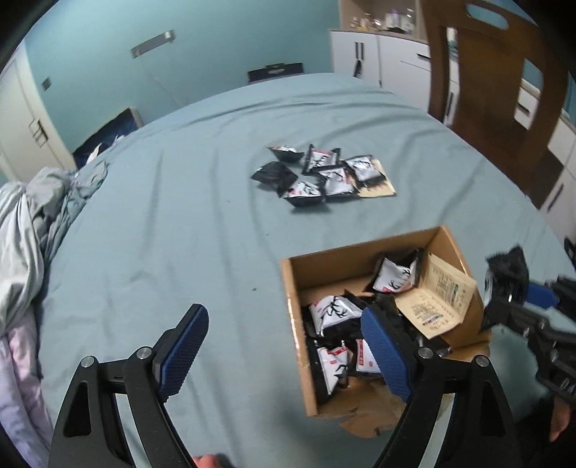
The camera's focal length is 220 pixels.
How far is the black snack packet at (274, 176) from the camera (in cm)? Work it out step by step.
Physical span: about 4.1 cm
Edge pixels: (267, 185), (284, 165)
Span in pixels = sqrt((284 - 267)^2 + (185 - 165)^2) = 26 px
Distance from the camera = focal length * physical span / span in pixels = 220 * 4.1 / 26 = 34.7 cm
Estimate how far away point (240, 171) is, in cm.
38.4
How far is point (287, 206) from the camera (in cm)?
32.3
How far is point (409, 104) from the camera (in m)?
0.520
